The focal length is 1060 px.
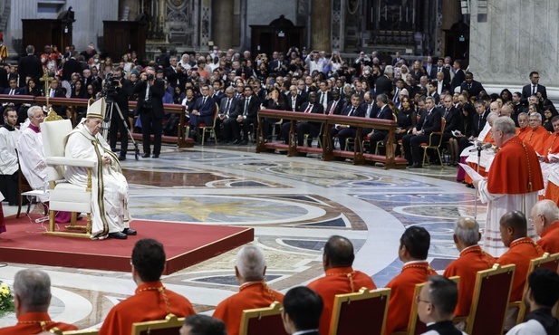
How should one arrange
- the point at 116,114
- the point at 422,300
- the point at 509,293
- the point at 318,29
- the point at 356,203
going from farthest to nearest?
1. the point at 318,29
2. the point at 116,114
3. the point at 356,203
4. the point at 509,293
5. the point at 422,300

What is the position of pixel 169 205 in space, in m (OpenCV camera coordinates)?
(-1.48, 0.51, 14.34)

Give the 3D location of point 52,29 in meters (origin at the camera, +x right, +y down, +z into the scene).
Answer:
(-6.60, -4.01, 30.83)

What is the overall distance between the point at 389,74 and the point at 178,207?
13070mm

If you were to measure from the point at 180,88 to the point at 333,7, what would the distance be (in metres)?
13.1

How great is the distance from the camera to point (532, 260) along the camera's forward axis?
724cm

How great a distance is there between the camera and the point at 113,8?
3441cm

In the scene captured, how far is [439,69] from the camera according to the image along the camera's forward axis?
28203 mm

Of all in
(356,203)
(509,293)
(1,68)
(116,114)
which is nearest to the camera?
(509,293)

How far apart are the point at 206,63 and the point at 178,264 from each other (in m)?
19.8

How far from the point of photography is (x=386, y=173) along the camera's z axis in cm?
1844

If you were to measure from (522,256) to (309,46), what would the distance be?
30532 mm

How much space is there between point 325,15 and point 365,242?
25827mm

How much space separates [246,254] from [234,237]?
5679 millimetres

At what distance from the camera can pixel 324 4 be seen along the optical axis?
122 ft

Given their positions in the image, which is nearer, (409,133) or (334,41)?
(409,133)

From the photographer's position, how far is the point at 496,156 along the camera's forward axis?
35.3 feet

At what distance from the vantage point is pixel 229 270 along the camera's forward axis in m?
10.6

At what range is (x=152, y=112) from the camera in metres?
19.9

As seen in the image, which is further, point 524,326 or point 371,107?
point 371,107

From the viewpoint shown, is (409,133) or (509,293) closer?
(509,293)

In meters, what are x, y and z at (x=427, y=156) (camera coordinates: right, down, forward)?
(2.74, -0.21, 19.70)

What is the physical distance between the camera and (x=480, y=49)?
819 inches
